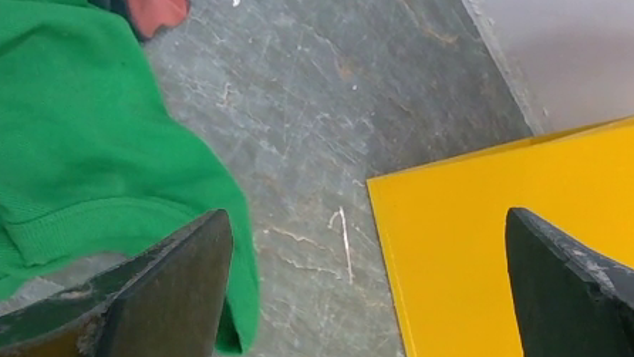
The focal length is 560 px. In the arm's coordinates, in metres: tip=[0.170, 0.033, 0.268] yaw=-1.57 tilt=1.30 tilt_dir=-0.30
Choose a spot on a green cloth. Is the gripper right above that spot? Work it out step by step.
Green cloth: at (50, 157)
Spot straight below the gripper: (59, 269)
Offset right in the picture ≈ -0.016 m
Offset up in the picture ≈ 0.058 m
Picture right, in the arm's axes = (cos(yaw), sin(yaw)) = (cos(-1.57), sin(-1.57)) = (0.001, -1.000)
Picture up, in the arm's axes = (-sin(yaw), cos(yaw)) = (1.000, 0.001)
Move = offset right × picture right + offset up × picture up = -0.016 × (0.001, -1.000) + 0.058 × (1.000, 0.001) = (0.058, 0.016) m
New position = tip + move = (0.170, 0.033) + (0.058, 0.016) = (0.228, 0.049) m
Length of the move = √(0.058² + 0.016²) = 0.060 m
Lined up (within 0.02 m)? 0.060 ≥ 0.02, so no
